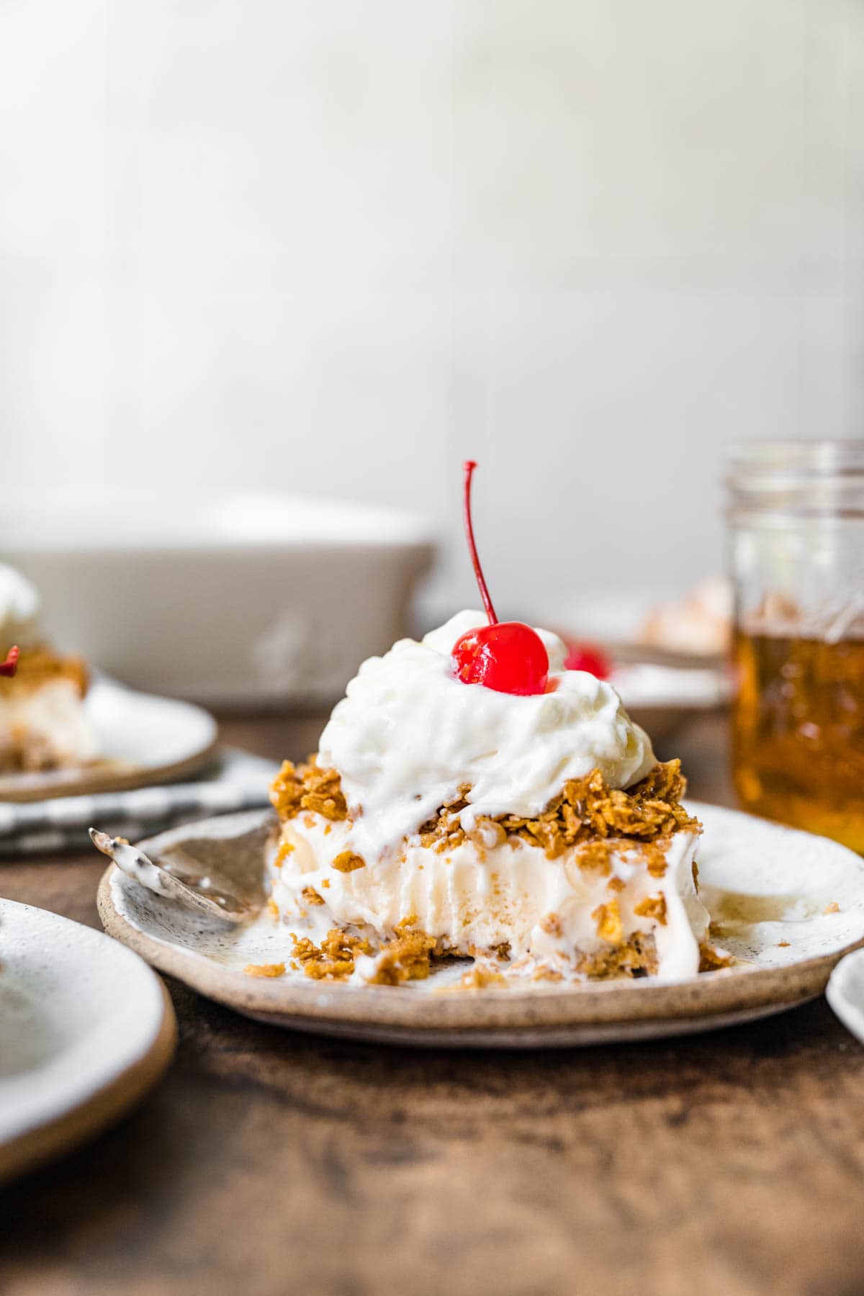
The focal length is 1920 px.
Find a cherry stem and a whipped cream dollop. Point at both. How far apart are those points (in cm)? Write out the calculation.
Cherry stem: at (473, 546), depth ≈ 42.6 cm
Whipped cream dollop: at (469, 739), depth ≈ 39.7 cm
Difference in the image plane ≈ 4.2 cm
Depth difference = 42.6 - 39.7 = 2.9 cm
Distance = √(difference in the image plane² + depth difference²) = √(4.2² + 2.9²) = 5.1 cm
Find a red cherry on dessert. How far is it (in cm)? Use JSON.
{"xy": [497, 641], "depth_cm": 40.9}
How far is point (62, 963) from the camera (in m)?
0.353
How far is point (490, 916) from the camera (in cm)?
39.2
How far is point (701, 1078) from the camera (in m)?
0.345
